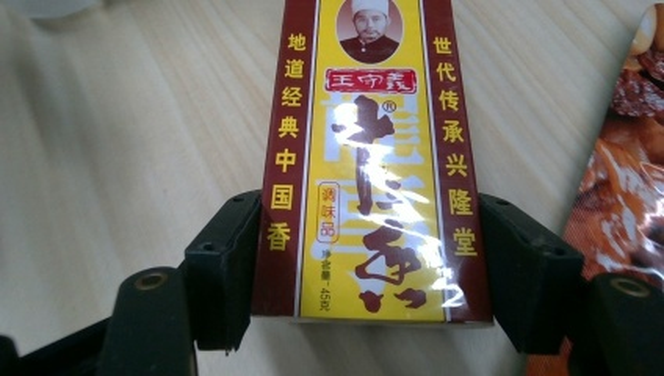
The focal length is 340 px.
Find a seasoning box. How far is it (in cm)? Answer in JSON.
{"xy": [371, 251], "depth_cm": 7.6}
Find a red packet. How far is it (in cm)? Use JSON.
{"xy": [614, 231], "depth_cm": 10.9}
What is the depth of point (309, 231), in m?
0.078
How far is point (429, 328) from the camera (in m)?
0.106
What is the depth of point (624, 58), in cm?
14.0
